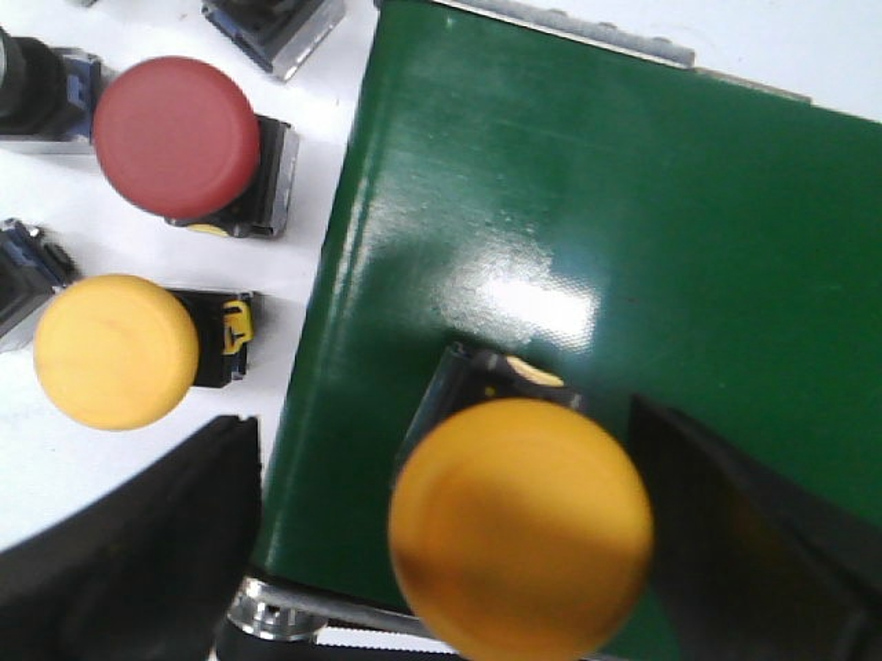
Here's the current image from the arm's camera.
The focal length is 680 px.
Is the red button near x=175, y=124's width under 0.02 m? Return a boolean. false
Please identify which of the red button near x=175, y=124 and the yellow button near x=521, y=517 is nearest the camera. The yellow button is the nearer one.
